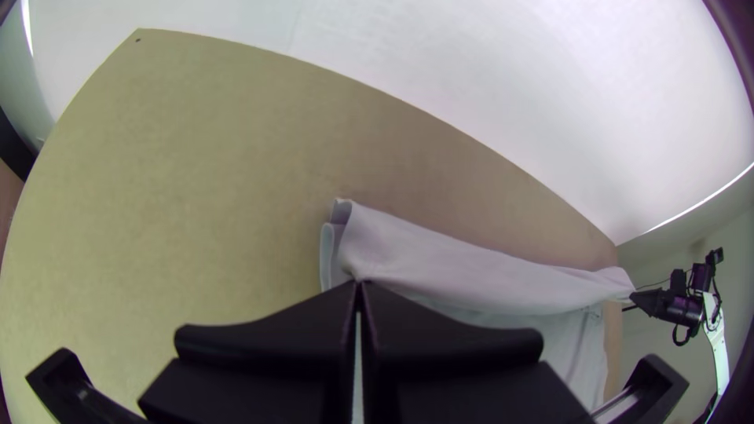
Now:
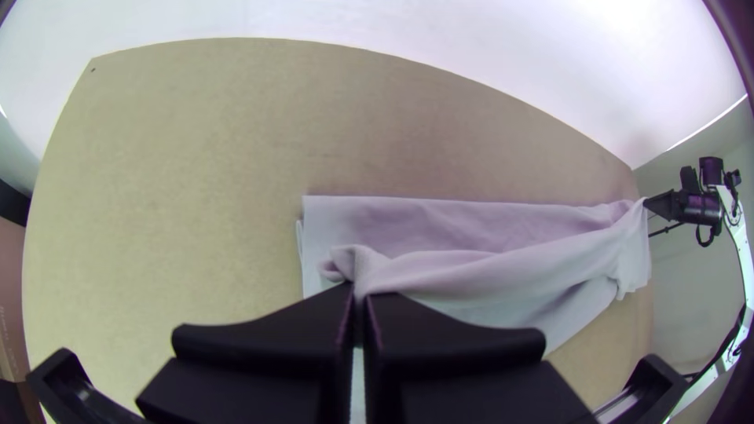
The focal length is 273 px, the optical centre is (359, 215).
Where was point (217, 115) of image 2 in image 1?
[258, 126]
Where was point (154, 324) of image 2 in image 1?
[157, 323]
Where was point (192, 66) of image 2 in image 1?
[239, 70]
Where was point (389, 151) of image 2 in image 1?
[411, 200]
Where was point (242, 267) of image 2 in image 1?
[261, 281]
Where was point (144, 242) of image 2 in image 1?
[160, 232]
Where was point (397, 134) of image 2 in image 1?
[418, 186]
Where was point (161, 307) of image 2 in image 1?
[166, 303]
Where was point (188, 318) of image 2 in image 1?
[194, 320]
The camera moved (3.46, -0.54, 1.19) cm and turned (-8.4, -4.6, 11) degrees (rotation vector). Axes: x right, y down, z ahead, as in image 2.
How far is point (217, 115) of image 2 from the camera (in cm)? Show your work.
Match in image 1: (258, 126)
Lens distortion: too large to triangulate
Estimated depth ≈ 19.4 cm
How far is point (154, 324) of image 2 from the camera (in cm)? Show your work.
Match in image 1: (157, 323)
Lens distortion: too large to triangulate
Estimated depth ≈ 13.9 cm
